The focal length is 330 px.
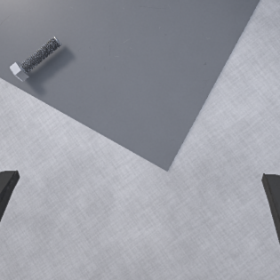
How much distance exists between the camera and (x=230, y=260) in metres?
0.200

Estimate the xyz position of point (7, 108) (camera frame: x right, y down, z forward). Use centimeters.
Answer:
(-9.4, -2.2, 24.4)

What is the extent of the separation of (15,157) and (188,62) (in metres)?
0.136

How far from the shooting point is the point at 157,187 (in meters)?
0.214

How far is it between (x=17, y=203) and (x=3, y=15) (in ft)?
0.449

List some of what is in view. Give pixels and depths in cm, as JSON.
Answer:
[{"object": "bolt", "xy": [34, 59], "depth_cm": 23.1}]

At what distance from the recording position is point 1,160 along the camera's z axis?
241 millimetres

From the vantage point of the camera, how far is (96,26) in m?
0.233

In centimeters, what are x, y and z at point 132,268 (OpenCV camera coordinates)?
(-0.4, 8.1, 21.3)

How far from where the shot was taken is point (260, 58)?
0.206 meters

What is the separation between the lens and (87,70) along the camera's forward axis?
232mm

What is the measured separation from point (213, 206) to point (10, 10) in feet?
0.658

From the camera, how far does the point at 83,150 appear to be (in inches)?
8.98

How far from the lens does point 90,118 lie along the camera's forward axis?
22.8cm

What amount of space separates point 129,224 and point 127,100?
8.1 centimetres
